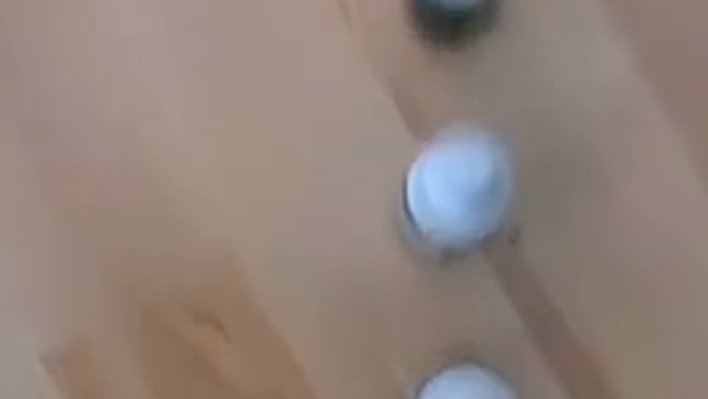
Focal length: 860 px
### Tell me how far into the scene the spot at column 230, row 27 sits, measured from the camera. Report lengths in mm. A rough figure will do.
183 millimeters

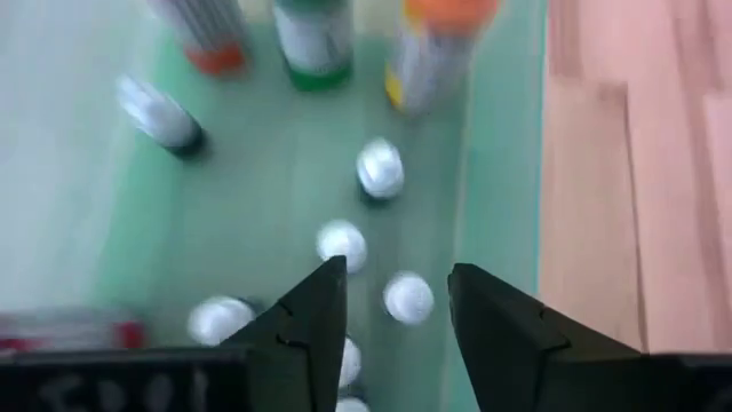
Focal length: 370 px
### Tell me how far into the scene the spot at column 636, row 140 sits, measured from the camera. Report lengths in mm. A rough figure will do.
192 millimeters

